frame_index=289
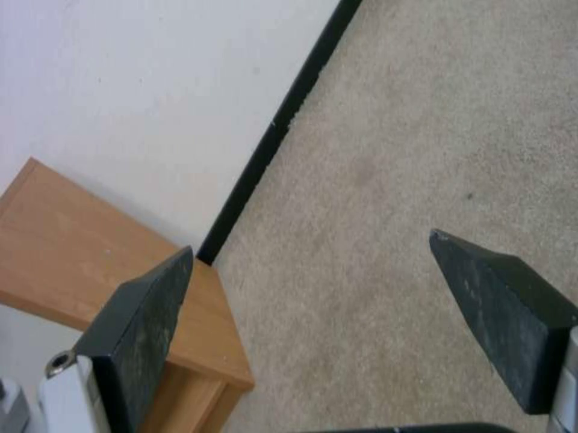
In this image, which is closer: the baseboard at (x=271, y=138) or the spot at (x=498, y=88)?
the spot at (x=498, y=88)
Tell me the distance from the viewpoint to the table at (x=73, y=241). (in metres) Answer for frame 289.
0.48 meters
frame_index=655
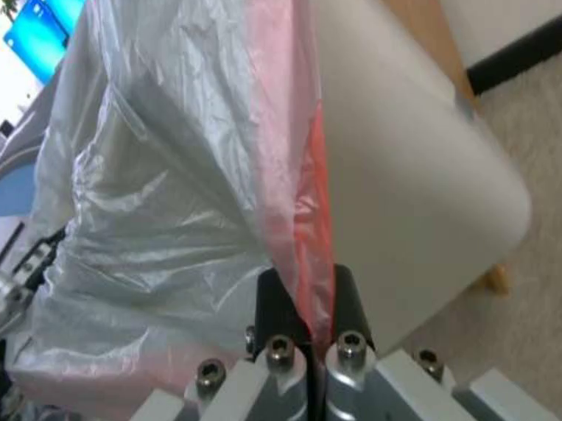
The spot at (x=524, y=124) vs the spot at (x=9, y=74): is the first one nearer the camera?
yes
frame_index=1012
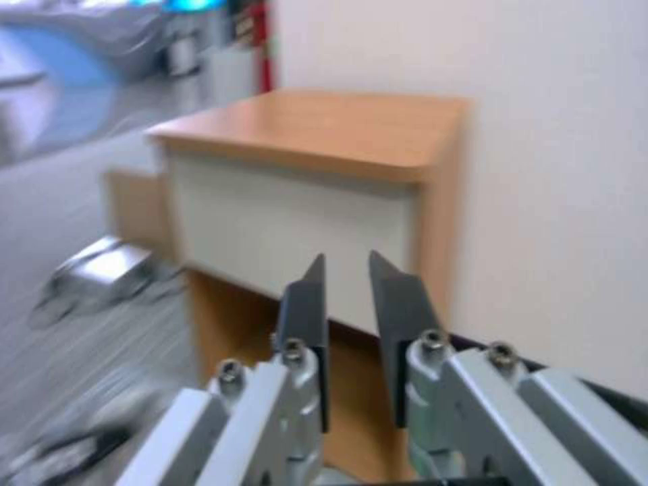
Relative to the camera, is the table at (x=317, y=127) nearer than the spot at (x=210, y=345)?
yes
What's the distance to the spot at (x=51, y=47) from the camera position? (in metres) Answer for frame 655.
5.47 meters
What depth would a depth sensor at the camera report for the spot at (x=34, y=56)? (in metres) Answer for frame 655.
5.36 meters
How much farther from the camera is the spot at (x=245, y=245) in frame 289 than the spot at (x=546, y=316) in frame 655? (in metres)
0.31 meters
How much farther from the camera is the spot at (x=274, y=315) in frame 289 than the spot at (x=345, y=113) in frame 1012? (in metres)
0.11 meters
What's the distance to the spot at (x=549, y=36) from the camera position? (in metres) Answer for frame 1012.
0.52 meters
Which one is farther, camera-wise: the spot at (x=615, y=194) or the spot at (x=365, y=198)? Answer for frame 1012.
the spot at (x=615, y=194)
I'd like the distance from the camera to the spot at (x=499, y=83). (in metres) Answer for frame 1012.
0.57 meters
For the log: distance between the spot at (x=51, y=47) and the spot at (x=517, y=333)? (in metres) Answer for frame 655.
6.62 meters
